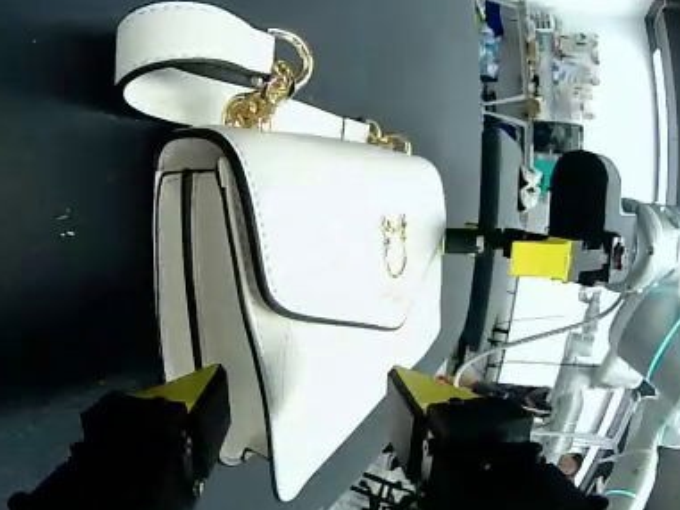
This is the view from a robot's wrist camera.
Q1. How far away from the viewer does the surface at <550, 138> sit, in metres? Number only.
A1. 3.87

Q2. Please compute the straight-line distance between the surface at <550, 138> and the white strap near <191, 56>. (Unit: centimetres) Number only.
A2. 476

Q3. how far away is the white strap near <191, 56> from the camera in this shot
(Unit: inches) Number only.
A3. 4

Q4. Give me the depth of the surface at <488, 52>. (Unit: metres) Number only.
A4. 3.40

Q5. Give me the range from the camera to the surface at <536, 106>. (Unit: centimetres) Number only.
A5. 382

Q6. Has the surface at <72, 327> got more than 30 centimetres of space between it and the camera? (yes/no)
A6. No.

